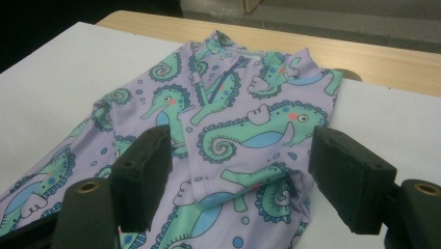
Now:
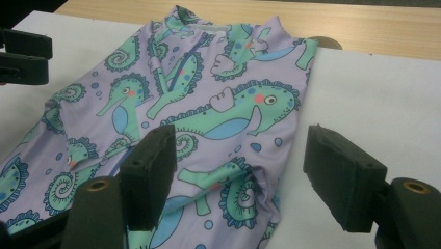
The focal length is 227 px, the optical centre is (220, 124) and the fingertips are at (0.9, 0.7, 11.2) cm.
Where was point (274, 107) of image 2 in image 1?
[306, 124]
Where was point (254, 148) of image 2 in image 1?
[291, 157]
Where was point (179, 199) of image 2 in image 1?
[222, 195]
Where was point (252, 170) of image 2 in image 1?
[290, 174]
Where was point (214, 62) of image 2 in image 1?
[251, 82]
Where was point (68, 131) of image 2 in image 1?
[116, 129]
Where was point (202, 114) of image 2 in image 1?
[240, 125]
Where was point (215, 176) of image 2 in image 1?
[257, 177]
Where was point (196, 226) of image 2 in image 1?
[233, 221]
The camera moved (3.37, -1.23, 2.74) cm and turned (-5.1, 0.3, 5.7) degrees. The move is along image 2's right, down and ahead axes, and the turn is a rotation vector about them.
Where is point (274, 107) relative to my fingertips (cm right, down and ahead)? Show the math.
Same point in image 1: (306, 124)
Lens distortion: small
Corrected for the turn = (306, 124) rotated by (5.1, -0.3, -5.7) degrees = (304, 95)
Parallax in x = 304 - 274 = 30 px
Pixels from centre = 304 - 220 = 84 px
Depth = (focal length * move right - pixels from centre * move ahead) / parallax = (227 * 3.37 - 84 * 2.74) / 30 = (764.99 - 230.16) / 30 = 534.83 / 30 = 17.8 cm
Right of the camera = (x - centre x) * depth / focal length = (274 - 220) * 17.8 / 227 = 4.2 cm
Down from the camera = (y - centre y) * depth / focal length = (107 - 124) * 17.8 / 227 = -1.3 cm
Offset = (right, down, depth) - fingertips = (4.2, -1.3, 17.8) - (0.9, 0.7, 11.2) = (3.3, -2.0, 6.6) cm
Between the fingers? no
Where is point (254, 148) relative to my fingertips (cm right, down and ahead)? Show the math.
Same point in image 1: (291, 157)
Lens distortion: small
Corrected for the turn = (291, 157) rotated by (5.1, -0.3, -5.7) degrees = (291, 130)
Parallax in x = 291 - 254 = 37 px
Pixels from centre = 291 - 220 = 71 px
Depth = (focal length * move right - pixels from centre * move ahead) / parallax = (227 * 3.37 - 71 * 2.74) / 37 = (764.99 - 194.54) / 37 = 570.45 / 37 = 15.4 cm
Right of the camera = (x - centre x) * depth / focal length = (254 - 220) * 15.4 / 227 = 2.3 cm
Down from the camera = (y - centre y) * depth / focal length = (148 - 124) * 15.4 / 227 = 1.6 cm
Offset = (right, down, depth) - fingertips = (2.3, 1.6, 15.4) - (0.9, 0.7, 11.2) = (1.4, 0.9, 4.2) cm
Between the fingers? no
